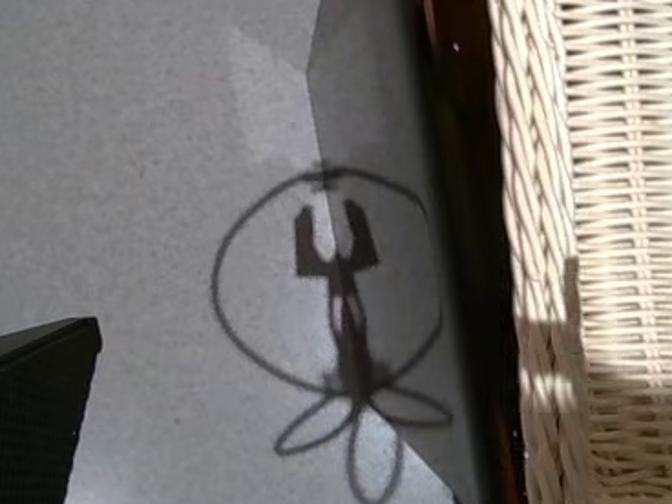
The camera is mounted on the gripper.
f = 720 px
Depth to the spot at pixel (347,285), please. Reply in plain English. Relative to the camera, the spot at pixel (347,285) sits at a depth of 578 mm.
camera to the spot at pixel (63,395) longer than camera to the spot at pixel (632,369)? Return a boolean. false
Who's closer to the camera, the spot at pixel (2,404) or the spot at pixel (271,377)? Reply in plain English. Between the spot at pixel (2,404) and the spot at pixel (271,377), the one more in the foreground is the spot at pixel (2,404).
Quick one: depth of the spot at pixel (210,132)? Reply in plain English. The spot at pixel (210,132) lies at roughly 580 mm from the camera.
Find the distance between the spot at pixel (521,203) and the camera. Reply in plain English. The image puts the spot at pixel (521,203) at a depth of 186 mm.
